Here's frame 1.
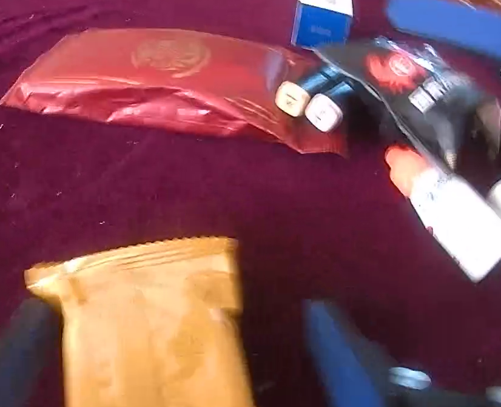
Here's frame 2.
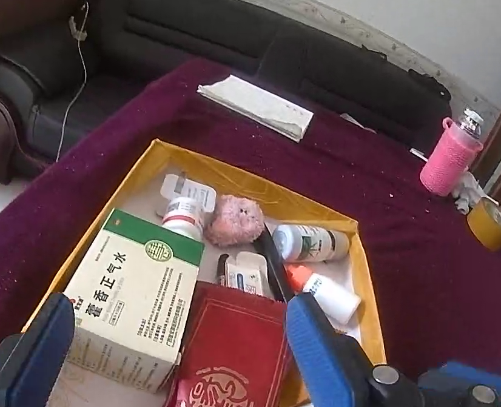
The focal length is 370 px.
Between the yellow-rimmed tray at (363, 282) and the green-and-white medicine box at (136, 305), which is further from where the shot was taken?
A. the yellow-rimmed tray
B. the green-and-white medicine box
A
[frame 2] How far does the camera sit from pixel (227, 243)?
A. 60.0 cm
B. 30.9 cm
B
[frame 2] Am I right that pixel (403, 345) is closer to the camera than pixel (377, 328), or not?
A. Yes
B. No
B
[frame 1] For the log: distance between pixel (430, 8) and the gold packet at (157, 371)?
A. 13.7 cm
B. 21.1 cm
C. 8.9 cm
A
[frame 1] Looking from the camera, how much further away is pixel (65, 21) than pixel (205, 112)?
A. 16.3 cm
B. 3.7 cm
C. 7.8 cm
C
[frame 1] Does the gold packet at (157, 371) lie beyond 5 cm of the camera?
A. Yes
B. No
A
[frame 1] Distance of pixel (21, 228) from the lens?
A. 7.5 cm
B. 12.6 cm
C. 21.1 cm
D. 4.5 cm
B
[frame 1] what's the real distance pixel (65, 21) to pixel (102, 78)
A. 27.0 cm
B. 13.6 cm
B
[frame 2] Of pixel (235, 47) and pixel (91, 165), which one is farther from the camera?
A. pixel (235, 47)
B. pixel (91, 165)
A
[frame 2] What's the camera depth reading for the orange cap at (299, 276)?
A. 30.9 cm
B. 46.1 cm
A
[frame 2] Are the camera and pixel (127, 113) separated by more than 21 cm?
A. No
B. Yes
B
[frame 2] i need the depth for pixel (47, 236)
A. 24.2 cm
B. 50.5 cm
A
